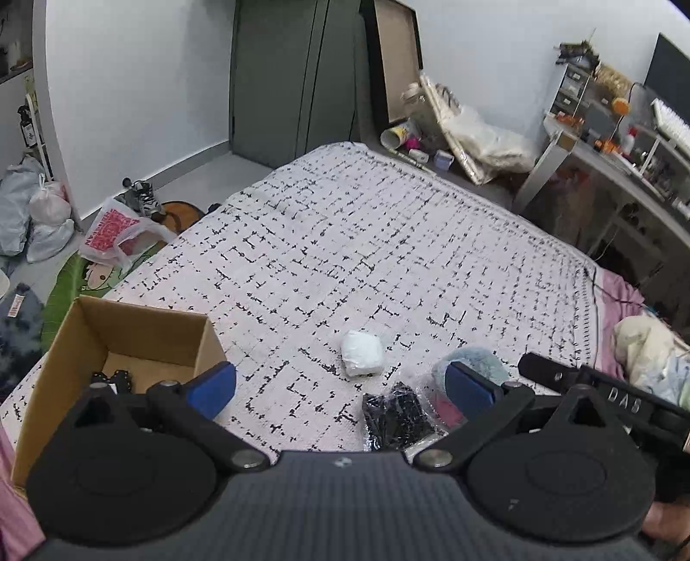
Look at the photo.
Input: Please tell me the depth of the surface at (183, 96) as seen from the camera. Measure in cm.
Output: 110.8 cm
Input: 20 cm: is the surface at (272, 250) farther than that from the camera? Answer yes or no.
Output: yes
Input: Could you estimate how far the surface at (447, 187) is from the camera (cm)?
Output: 63.9 cm
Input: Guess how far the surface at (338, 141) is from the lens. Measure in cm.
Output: 126.7 cm
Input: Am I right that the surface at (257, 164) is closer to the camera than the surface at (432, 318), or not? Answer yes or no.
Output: no
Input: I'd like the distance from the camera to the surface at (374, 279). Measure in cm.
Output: 42.4 cm
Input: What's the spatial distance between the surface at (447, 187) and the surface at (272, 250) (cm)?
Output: 41.2 cm
